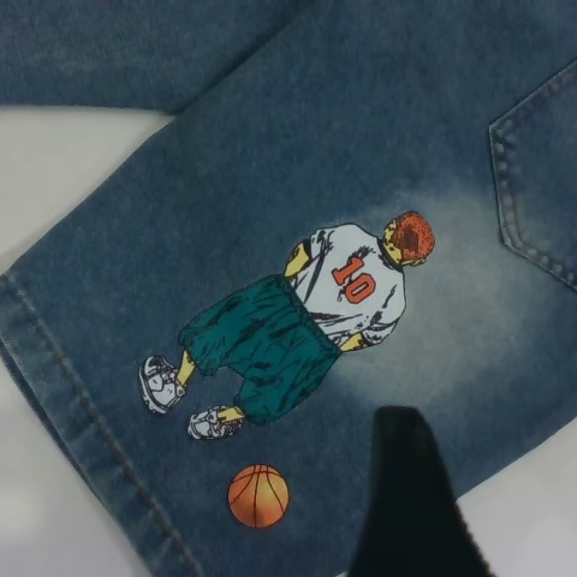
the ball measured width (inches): 1
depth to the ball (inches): 13
